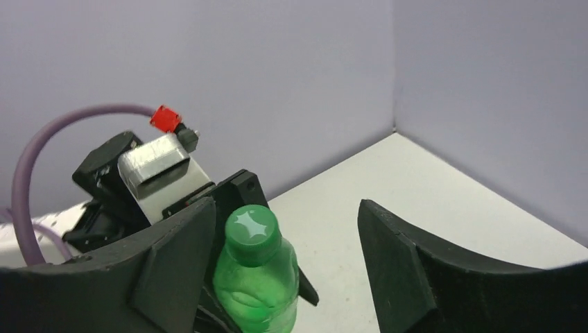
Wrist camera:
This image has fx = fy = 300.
Is the gripper's aim off the green cap @ (252, 230) by no more than 0.8 inches?
a. Yes
b. No
b. No
How far left or right of the fingertips is the green bottle @ (256, 274) (inches)?
0.8 inches left
